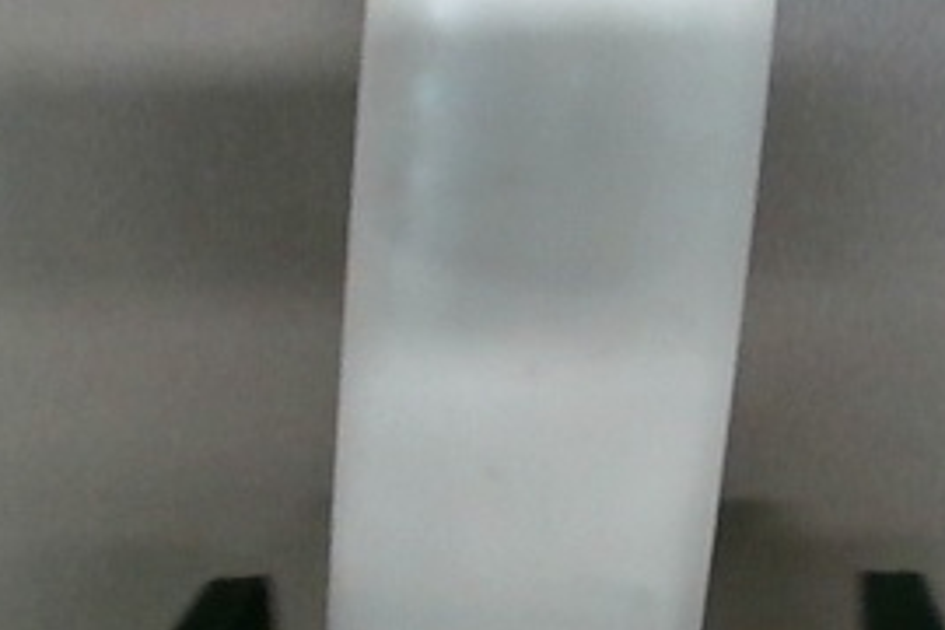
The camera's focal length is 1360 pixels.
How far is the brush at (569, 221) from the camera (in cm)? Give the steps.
Physical size ≈ 3.9 cm
Endpoints: (352, 202), (750, 238)
Size in the image = √((750 - 352)² + (238 - 202)²) = 400 px
Distance = focal length × physical size / size in the image = 1360 × 3.9 / 400 = 13.3 cm
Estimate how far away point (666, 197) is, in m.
0.128
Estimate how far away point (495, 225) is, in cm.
12.4
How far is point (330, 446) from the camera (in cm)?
17.8
